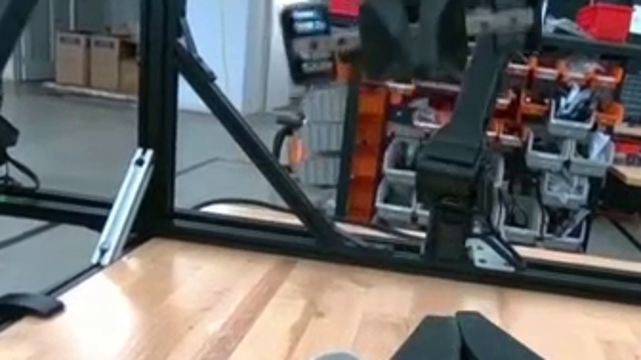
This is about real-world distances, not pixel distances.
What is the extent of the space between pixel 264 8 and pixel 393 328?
464.9cm

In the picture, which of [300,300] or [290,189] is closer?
[300,300]

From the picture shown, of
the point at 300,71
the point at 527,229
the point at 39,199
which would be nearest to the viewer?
the point at 300,71

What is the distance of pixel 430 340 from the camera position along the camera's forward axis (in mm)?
87

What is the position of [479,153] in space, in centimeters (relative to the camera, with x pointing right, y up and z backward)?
(17.8, 2.9, -67.4)

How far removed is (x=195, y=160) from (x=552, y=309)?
10.477 ft

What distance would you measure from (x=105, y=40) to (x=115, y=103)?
476 mm

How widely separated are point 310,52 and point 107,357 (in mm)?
275

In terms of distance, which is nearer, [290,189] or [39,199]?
[290,189]

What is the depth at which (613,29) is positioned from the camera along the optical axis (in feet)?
7.203

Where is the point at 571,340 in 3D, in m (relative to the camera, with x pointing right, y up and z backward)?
(0.244, -0.155, -0.564)

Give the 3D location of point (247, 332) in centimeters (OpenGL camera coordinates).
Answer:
(-6.2, -13.3, -53.7)

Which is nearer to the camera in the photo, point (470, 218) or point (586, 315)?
point (586, 315)

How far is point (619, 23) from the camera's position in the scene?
220.8 centimetres

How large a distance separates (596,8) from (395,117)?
836mm

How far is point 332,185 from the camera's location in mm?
2709

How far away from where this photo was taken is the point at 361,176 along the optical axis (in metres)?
2.520

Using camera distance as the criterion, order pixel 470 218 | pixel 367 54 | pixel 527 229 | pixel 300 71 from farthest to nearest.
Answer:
pixel 527 229
pixel 470 218
pixel 300 71
pixel 367 54

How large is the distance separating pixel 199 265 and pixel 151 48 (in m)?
0.245

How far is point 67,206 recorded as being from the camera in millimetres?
794

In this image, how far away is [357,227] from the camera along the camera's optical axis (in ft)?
2.708

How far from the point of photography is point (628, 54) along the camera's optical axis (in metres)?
2.011

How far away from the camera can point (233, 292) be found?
61.9 centimetres
